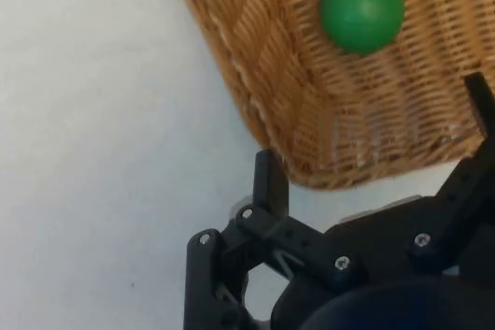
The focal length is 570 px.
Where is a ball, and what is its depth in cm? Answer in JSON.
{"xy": [362, 10], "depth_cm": 27.4}
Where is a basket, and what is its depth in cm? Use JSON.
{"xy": [280, 70], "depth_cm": 30.8}
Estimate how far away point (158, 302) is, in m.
0.494
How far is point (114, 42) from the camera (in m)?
0.342
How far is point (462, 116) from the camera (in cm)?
32.3
